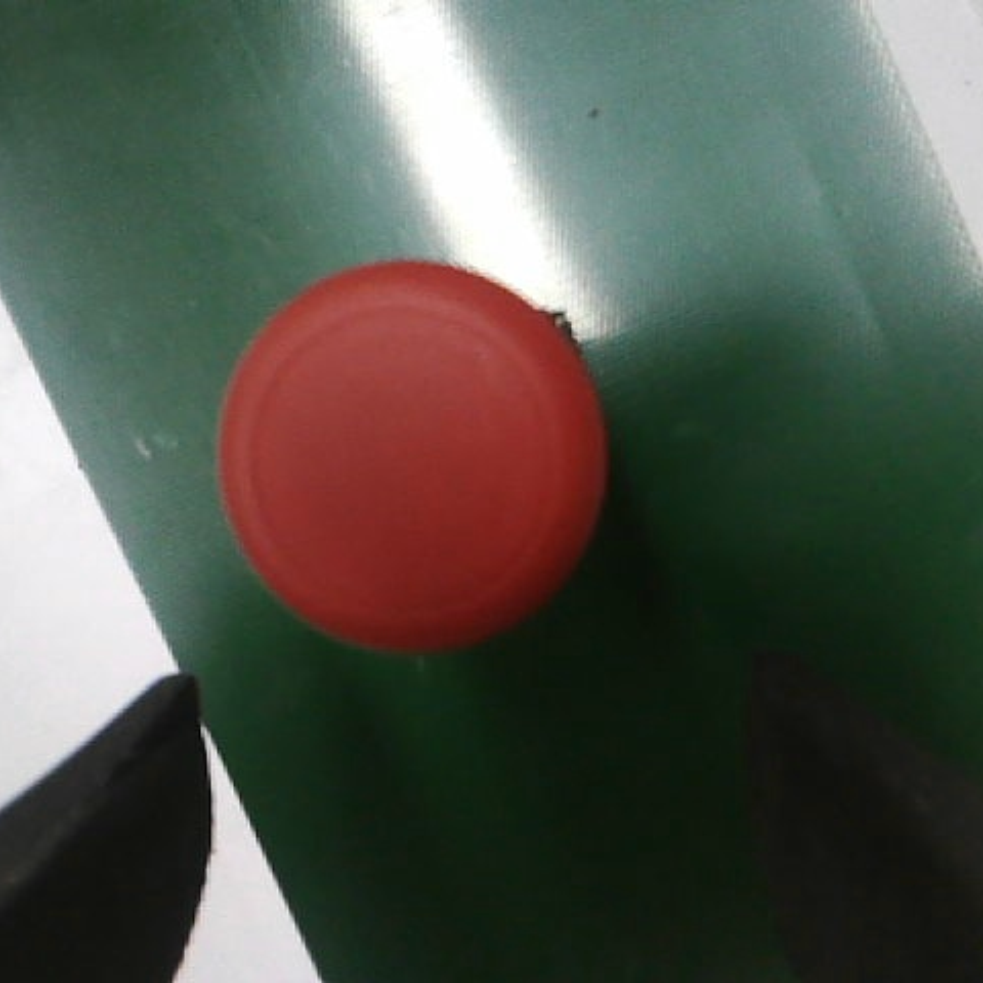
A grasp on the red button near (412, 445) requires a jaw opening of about 3.9 centimetres.
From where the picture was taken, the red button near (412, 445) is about 9.7 centimetres away.
